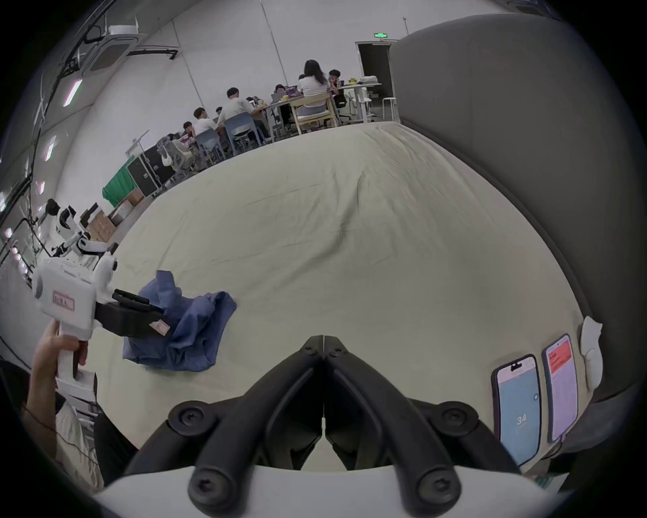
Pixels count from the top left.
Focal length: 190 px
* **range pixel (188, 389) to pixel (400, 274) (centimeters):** 38.9
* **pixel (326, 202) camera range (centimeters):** 43.5
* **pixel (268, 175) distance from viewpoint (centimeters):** 64.2
